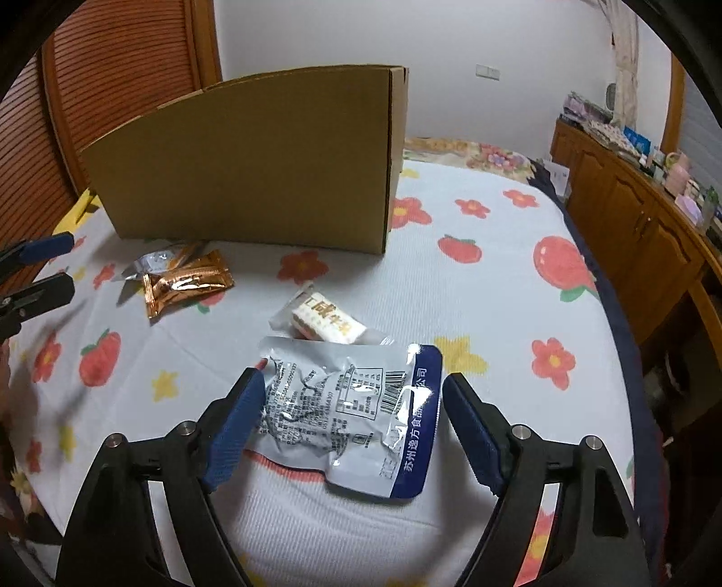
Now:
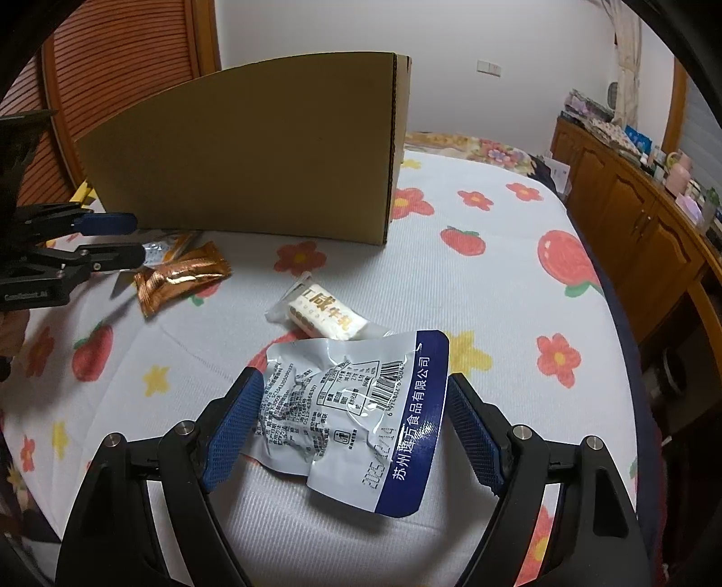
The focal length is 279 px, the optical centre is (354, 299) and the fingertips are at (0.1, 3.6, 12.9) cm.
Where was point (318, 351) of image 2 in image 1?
[319, 353]
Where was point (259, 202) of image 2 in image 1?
[262, 214]
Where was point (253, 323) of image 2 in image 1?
[258, 330]
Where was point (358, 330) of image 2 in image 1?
[358, 336]
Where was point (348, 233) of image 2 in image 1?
[348, 243]
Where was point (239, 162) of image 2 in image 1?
[242, 175]
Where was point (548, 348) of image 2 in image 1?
[542, 351]
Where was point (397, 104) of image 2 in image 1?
[394, 118]
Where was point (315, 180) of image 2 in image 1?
[316, 193]
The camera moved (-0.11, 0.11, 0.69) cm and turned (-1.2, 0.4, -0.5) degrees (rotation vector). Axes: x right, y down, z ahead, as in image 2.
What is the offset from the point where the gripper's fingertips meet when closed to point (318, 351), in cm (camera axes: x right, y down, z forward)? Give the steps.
Same point in image 1: (319, 353)
Lens distortion: small
Corrected for the turn = (319, 353) rotated by (1.2, -0.4, 0.5) degrees = (317, 347)
Shift in y = 347 − 351 = -4 px, too small to triangulate
Estimated depth ≈ 11.1 cm
Right of the camera = (x − centre x) × depth / focal length = (318 − 354) × 11.1 / 279 = -1.4 cm
Down from the camera = (y − centre y) × depth / focal length = (351 − 299) × 11.1 / 279 = 2.1 cm
Offset = (right, down, depth) − fingertips = (-1.4, 2.1, 11.1) − (0.1, 3.6, 12.9) = (-1.5, -1.5, -1.8) cm
Between the fingers? no
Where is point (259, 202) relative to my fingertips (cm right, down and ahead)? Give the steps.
Same point in image 1: (262, 214)
Lens distortion: small
Corrected for the turn = (262, 214) rotated by (1.2, -0.4, 0.5) degrees = (260, 207)
Shift in y = 207 − 202 = 5 px, too small to triangulate
Estimated depth ≈ 17.2 cm
Right of the camera ≈ -6.3 cm
Down from the camera ≈ -6.5 cm
Offset = (right, down, depth) − fingertips = (-6.3, -6.5, 17.2) − (0.1, 3.6, 12.9) = (-6.4, -10.1, 4.3) cm
Between the fingers? no
